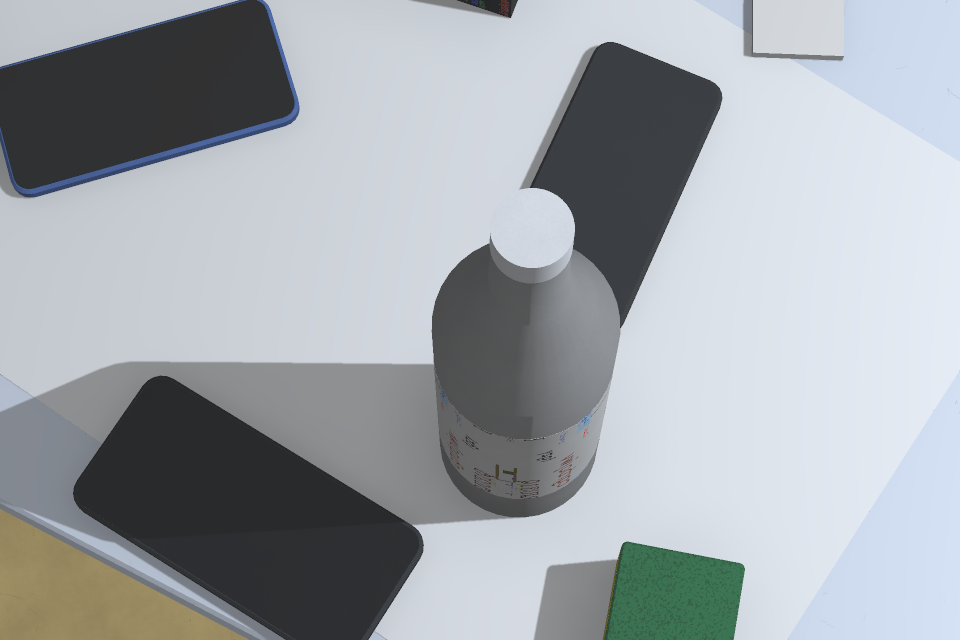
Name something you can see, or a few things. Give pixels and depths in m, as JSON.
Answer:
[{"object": "phone", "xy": [144, 97], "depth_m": 1.103}]

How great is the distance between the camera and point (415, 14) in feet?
3.69

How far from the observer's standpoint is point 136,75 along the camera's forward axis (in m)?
1.11

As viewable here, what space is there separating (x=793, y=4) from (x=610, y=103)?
4.34 inches

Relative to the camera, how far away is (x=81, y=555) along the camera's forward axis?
1998mm

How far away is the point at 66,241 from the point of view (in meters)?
1.09

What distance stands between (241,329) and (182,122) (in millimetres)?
111

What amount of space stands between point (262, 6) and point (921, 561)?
429 mm

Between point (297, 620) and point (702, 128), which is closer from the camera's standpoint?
point (297, 620)

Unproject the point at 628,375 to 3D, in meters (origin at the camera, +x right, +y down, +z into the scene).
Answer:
(0.072, 0.027, 1.068)

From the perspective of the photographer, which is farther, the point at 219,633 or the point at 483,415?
the point at 219,633

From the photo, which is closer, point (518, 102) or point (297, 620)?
point (297, 620)

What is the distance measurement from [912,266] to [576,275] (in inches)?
11.80

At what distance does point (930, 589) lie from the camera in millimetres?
1037

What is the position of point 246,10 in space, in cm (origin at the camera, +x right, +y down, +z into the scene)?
(-11.9, -15.8, 111.8)

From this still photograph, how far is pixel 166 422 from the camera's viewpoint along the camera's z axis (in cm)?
105.3

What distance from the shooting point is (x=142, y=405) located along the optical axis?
1055mm

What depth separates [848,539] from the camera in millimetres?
1043
